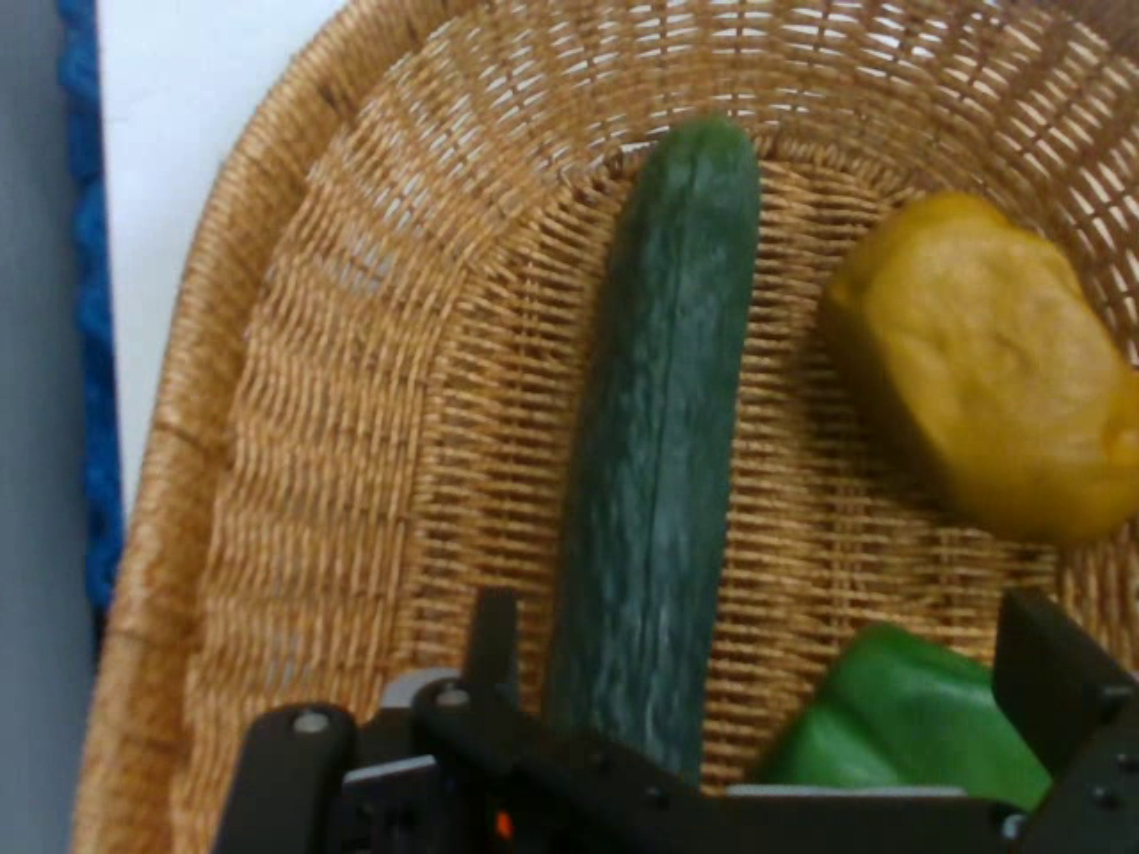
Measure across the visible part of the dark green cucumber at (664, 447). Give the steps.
Physical span ≈ 3.7 cm
Opposite edges: (577, 438), (731, 455)
Apparent span = √((731 − 577)² + (455 − 438)²) = 155 px
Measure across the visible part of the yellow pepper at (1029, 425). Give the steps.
Physical span ≈ 9.0 cm
Opposite edges: (884, 222), (1108, 535)
Apparent span = √((1108 − 884)² + (535 − 222)²) = 385 px
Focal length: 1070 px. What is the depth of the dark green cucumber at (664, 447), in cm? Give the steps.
Distance from the camera = focal length × physical span / apparent span = 1070 × 3.7 / 155 = 25.5 cm
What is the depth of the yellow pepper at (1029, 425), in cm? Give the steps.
Distance from the camera = focal length × physical span / apparent span = 1070 × 9.0 / 385 = 25.0 cm
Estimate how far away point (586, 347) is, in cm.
31.4
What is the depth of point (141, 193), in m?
0.366
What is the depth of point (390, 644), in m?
0.290
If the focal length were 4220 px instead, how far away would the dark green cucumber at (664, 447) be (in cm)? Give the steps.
Distance from the camera = focal length × physical span / apparent span = 4220 × 3.7 / 155 = 100.7 cm
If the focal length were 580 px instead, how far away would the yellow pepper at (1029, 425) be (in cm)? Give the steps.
Distance from the camera = focal length × physical span / apparent span = 580 × 9.0 / 385 = 13.6 cm
